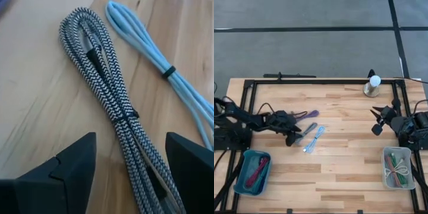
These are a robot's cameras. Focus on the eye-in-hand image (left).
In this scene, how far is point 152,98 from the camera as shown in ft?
0.477

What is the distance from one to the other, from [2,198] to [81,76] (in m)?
0.102

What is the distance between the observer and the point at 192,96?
15.2 centimetres

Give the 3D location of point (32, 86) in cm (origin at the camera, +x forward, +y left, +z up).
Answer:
(11.6, 4.4, 1.2)

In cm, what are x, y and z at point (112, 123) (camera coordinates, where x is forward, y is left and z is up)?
(12.3, -0.3, -1.0)

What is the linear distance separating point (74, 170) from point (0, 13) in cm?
12.0

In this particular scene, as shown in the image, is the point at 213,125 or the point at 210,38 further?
the point at 210,38

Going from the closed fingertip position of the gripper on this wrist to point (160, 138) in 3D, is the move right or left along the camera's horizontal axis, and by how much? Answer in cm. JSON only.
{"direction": "right", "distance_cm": 2.2}

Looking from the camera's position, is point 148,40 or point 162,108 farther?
point 148,40

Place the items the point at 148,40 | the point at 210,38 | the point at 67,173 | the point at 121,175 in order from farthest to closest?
the point at 210,38 > the point at 148,40 > the point at 121,175 > the point at 67,173

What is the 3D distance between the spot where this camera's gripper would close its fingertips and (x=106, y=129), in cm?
2.0

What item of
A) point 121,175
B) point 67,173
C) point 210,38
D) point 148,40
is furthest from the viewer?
point 210,38

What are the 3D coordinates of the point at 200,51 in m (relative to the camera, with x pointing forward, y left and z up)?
(0.195, -0.097, 0.057)

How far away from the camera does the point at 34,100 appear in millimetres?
113

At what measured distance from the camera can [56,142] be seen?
10.7 cm

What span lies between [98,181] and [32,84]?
0.068 meters

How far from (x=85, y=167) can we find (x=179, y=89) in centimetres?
10.7

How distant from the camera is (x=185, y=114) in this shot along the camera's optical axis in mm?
151

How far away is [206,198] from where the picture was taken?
6.7 cm

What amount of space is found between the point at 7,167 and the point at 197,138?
0.418ft

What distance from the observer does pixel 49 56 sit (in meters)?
0.129

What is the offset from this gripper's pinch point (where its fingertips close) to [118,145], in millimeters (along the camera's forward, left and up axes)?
(10, 7, -4)

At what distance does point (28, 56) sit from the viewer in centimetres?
12.3

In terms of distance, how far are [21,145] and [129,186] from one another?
6.4cm

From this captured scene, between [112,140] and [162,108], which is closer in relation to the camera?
[112,140]

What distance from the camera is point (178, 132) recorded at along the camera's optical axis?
5.53 inches

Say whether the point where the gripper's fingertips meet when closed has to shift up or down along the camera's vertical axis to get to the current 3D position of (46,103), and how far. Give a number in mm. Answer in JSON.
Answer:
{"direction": "up", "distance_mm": 22}
